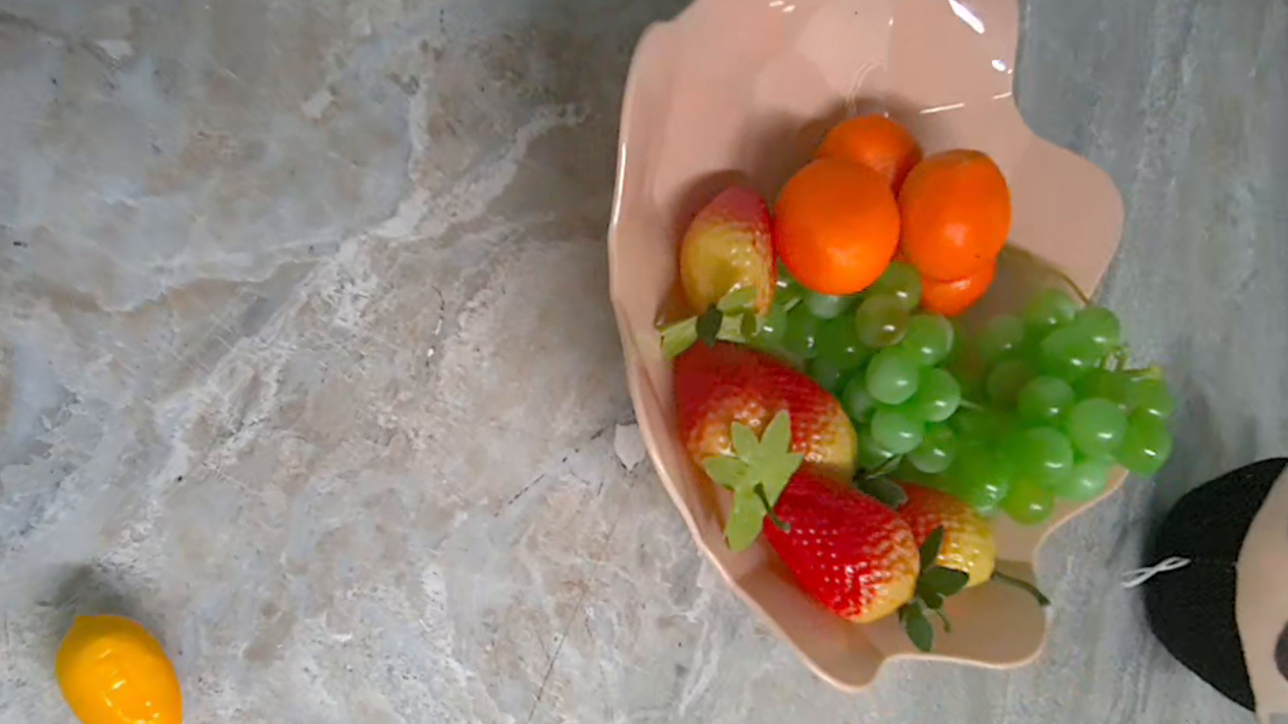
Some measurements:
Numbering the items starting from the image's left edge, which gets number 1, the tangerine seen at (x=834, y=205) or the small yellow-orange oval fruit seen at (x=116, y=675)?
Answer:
the small yellow-orange oval fruit
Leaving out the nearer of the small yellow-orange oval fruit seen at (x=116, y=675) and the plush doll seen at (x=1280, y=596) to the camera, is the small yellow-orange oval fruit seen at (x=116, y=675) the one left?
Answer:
no
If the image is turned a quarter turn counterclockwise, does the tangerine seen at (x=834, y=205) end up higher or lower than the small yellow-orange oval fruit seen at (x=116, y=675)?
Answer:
higher
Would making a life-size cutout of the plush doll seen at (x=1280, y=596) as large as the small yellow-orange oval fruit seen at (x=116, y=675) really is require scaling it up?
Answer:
no
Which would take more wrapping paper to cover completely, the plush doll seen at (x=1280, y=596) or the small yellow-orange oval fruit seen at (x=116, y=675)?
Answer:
the plush doll
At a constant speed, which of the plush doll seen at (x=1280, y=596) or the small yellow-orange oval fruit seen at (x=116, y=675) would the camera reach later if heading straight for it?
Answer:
the plush doll
